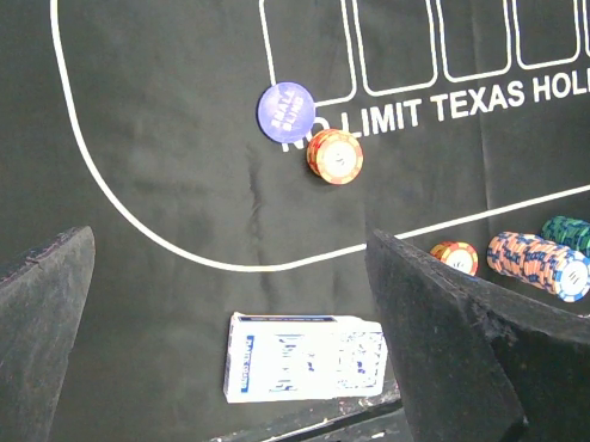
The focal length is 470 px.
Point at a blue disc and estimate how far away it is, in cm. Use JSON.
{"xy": [287, 106], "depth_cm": 36.7}
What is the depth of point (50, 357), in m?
0.118
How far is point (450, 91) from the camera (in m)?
0.406
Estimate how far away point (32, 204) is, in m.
0.332
